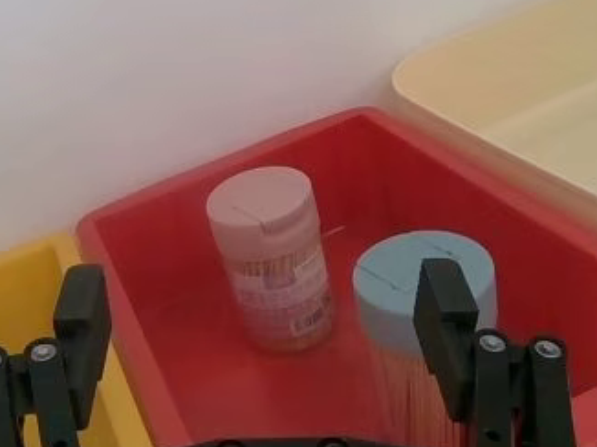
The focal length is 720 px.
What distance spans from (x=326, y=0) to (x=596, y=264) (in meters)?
0.229

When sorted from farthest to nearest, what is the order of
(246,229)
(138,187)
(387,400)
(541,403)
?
(138,187), (246,229), (387,400), (541,403)

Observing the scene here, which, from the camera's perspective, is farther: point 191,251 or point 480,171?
point 191,251

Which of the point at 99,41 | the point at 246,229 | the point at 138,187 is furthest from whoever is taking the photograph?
the point at 138,187

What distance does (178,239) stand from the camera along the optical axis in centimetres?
40.5

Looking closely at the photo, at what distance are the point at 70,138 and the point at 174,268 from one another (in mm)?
94

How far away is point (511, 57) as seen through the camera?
0.506 metres

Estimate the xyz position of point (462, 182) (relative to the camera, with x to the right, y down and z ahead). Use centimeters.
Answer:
(7.7, -1.9, 34.8)

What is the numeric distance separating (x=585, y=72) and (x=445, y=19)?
13.1cm

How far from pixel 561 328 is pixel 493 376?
6.82 inches

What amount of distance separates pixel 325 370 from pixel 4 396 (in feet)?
0.767

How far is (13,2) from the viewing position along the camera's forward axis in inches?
13.07

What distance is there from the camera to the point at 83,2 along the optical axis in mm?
350

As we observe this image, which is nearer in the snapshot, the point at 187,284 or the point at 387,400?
the point at 387,400

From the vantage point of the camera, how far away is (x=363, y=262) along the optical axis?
0.279m

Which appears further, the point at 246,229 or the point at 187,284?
the point at 187,284

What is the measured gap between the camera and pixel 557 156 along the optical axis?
19.65 inches

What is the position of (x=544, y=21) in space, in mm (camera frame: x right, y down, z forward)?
(169, -140, 511)

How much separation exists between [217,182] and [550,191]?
0.584ft

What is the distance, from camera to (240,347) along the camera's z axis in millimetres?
379

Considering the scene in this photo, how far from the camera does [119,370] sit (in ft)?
0.899

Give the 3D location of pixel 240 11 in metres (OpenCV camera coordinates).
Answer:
(-0.032, -0.118, 0.400)

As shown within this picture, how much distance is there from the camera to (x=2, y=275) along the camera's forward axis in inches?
14.29
